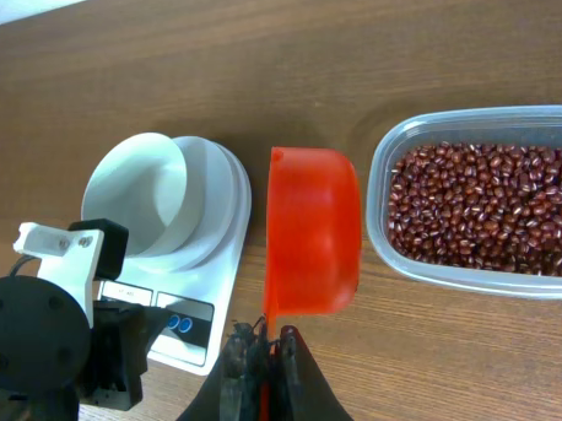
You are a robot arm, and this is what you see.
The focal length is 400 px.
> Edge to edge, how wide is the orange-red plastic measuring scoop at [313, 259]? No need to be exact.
roughly 24 mm
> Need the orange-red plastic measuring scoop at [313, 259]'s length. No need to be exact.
42 mm, roughly.
